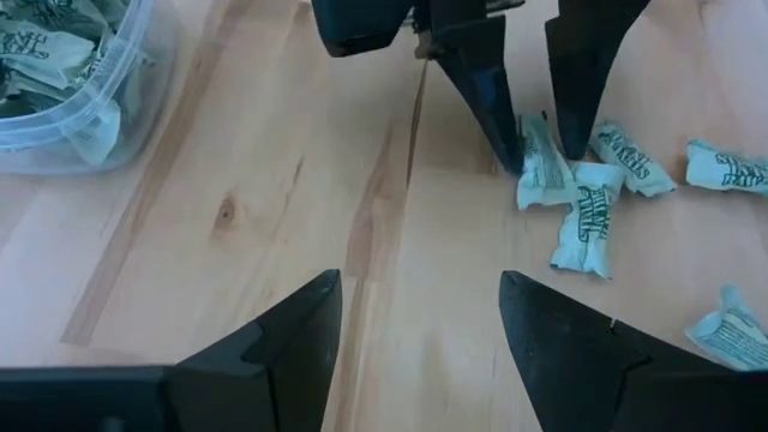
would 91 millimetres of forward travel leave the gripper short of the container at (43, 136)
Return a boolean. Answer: false
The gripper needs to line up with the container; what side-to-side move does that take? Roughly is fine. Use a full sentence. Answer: Lining my fingers up with the container takes a sideways move of 145 millimetres left.
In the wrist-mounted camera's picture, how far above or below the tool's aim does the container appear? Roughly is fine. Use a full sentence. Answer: The vertical component of the container's offset from the gripper axis, in the wrist image, is 35 millimetres up.
